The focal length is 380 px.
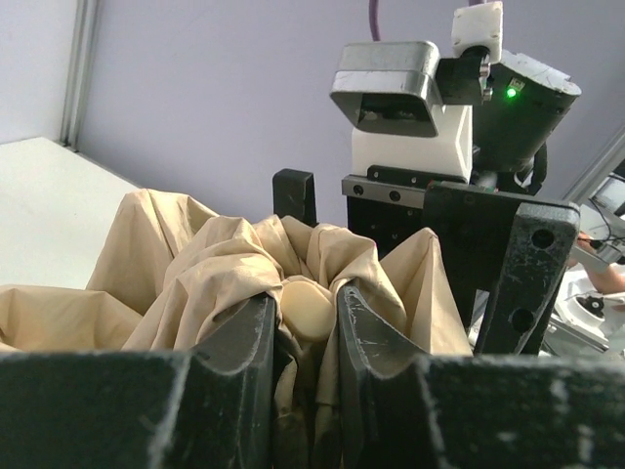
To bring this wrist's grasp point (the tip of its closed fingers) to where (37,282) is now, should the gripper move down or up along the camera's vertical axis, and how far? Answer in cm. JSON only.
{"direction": "down", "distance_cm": 5.4}

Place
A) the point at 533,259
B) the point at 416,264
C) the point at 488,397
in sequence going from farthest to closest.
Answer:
1. the point at 416,264
2. the point at 533,259
3. the point at 488,397

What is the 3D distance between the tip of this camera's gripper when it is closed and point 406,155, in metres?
0.080

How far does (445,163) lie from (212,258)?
0.372 ft

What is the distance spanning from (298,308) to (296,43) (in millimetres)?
721

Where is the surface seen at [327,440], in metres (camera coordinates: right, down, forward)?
(0.003, 0.055, 0.100)

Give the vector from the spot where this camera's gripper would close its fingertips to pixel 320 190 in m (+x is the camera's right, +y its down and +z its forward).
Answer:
(0.015, -0.110, 0.685)

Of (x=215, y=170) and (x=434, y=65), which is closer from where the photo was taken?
(x=434, y=65)

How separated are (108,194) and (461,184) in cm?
76.4

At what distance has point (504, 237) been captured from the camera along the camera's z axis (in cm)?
15.6

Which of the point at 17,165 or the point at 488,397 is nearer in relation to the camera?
the point at 488,397

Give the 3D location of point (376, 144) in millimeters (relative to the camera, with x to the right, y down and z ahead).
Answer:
(30, -44, 189)

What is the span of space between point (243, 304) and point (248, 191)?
773 mm

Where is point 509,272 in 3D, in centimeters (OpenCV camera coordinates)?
(6.7, 1.4, 13.1)

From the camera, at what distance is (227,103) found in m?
0.799

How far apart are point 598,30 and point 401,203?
26.10 inches

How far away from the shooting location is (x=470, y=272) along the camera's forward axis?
168 mm

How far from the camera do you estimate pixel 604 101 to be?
0.642m

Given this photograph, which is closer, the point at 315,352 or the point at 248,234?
the point at 315,352

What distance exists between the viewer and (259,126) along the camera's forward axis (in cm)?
80.5

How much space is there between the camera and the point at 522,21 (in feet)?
2.044

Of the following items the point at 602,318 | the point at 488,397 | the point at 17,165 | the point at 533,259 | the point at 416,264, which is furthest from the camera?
the point at 602,318

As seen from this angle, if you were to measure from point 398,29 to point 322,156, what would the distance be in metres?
0.273

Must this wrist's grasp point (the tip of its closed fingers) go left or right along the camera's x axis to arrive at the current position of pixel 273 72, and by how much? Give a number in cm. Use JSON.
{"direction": "left", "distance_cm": 7.9}

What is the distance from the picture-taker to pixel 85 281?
22.34 inches

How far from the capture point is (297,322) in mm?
113

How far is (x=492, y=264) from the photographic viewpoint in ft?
0.530
